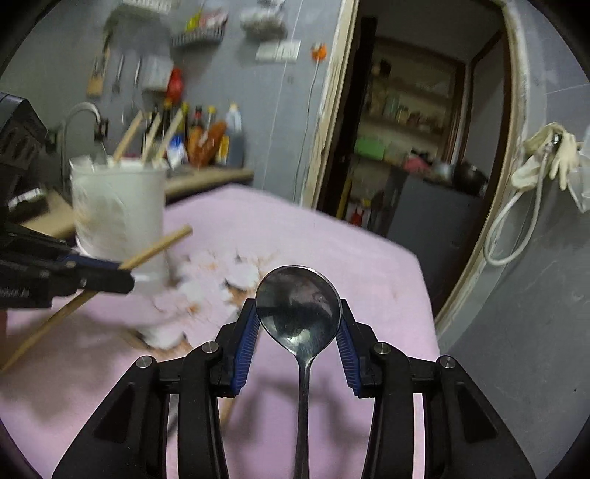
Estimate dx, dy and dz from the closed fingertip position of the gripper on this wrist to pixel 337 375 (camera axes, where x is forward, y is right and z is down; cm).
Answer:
(3.3, 3.5, 6.9)

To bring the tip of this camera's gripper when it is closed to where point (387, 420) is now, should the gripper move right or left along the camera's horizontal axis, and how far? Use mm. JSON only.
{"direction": "right", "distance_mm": 25}

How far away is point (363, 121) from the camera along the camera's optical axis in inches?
68.56

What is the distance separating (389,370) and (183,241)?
310mm

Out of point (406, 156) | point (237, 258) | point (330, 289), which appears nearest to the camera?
point (330, 289)

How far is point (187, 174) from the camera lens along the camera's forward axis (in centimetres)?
65.4

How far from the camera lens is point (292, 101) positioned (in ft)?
2.276

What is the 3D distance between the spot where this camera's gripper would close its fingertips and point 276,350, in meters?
0.075

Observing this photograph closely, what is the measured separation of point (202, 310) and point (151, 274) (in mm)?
65

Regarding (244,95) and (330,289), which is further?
(244,95)

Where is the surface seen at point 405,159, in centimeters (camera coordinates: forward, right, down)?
(162.3, 94.0, -72.3)

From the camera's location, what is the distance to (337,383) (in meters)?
0.154

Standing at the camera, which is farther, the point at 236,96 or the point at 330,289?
the point at 236,96

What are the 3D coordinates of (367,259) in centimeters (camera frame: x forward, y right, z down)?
(35.8, 12.3, 2.3)

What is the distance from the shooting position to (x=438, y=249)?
1.037 meters

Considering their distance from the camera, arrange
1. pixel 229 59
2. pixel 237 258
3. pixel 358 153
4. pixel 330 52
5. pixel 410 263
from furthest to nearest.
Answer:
1. pixel 358 153
2. pixel 229 59
3. pixel 330 52
4. pixel 410 263
5. pixel 237 258

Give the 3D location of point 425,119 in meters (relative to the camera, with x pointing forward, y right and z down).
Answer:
(1.509, 1.161, -1.110)

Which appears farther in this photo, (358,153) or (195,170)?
(358,153)

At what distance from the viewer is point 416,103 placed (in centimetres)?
149.4

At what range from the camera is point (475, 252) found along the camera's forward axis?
2.207 ft

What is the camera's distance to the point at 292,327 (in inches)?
4.00

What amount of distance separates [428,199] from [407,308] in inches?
36.78

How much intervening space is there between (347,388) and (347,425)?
3.4 centimetres

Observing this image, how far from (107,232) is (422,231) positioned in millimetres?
1216

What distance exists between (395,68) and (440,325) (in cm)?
206.5

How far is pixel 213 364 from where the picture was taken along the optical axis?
0.071 meters

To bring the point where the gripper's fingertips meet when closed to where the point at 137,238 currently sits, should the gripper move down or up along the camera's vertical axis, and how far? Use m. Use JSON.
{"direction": "up", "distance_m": 0.043}
